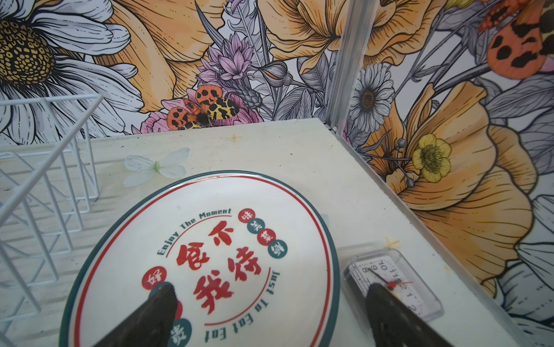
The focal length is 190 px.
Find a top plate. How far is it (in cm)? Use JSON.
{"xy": [228, 235], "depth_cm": 19.2}
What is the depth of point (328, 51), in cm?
40.5
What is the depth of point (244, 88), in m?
0.411
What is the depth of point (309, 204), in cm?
19.6
